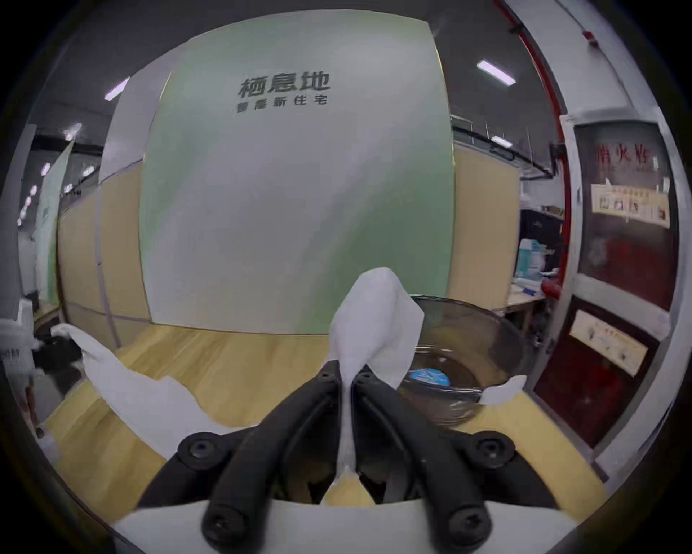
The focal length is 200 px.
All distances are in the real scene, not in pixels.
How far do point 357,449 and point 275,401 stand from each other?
371mm

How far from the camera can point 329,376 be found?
92 mm

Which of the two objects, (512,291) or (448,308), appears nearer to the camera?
(448,308)

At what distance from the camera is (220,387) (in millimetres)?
370

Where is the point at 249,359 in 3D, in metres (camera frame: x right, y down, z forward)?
(-0.264, 0.223, 0.492)

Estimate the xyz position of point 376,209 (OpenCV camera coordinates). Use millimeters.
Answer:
(89, -199, 578)

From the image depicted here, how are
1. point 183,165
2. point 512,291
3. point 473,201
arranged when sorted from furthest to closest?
point 512,291, point 473,201, point 183,165

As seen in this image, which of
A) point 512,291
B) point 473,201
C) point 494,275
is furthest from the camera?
point 512,291

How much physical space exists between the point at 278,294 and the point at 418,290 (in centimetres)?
44.7

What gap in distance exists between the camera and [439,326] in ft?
1.742

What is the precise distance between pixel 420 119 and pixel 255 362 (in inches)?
35.07

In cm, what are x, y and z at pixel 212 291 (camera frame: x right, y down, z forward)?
(-44.0, 4.6, 58.1)

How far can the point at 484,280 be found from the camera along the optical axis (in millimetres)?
731

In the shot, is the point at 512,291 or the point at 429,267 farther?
the point at 512,291

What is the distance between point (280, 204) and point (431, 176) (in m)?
0.475

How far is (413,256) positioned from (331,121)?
0.495 metres

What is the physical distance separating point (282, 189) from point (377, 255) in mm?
343

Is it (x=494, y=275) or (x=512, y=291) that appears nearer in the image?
(x=494, y=275)

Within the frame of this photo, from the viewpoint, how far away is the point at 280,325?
2.063 ft

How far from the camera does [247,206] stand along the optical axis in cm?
53.9

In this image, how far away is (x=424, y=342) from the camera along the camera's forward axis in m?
0.549

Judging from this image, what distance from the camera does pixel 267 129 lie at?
1.611 ft

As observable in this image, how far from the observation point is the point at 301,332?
0.641 m
